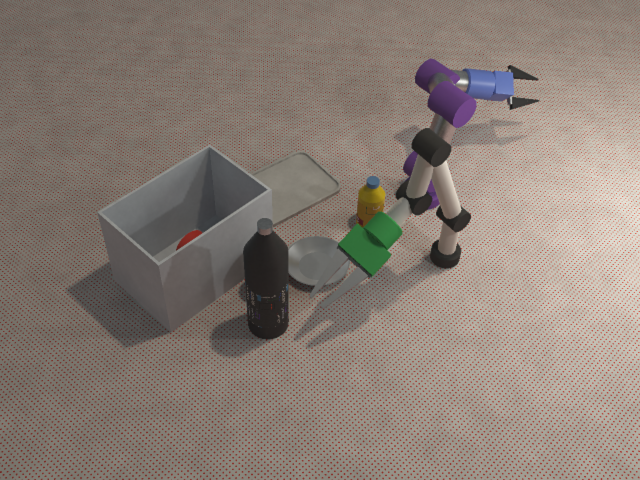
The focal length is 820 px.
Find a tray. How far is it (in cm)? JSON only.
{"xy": [296, 184], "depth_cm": 205.6}
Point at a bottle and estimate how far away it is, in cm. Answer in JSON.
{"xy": [369, 200], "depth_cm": 188.5}
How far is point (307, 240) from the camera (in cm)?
190.7
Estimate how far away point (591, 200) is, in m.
2.048
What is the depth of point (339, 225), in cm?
196.9
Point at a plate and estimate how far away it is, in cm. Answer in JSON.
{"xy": [313, 259], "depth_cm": 189.0}
